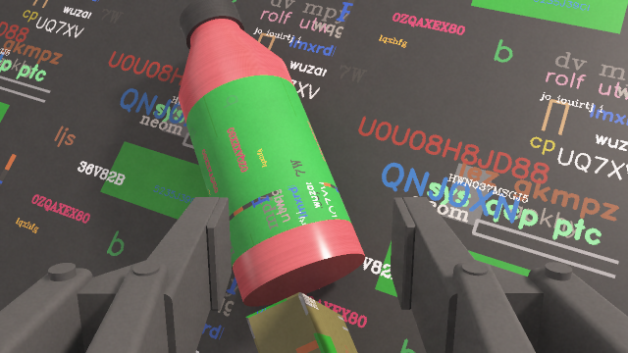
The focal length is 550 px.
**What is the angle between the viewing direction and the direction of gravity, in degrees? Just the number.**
22

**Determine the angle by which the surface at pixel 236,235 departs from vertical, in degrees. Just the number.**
52

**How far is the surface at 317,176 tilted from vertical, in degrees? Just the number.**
35

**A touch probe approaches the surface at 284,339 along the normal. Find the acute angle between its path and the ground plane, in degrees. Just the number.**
90

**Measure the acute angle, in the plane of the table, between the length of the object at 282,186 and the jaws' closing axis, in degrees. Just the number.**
69

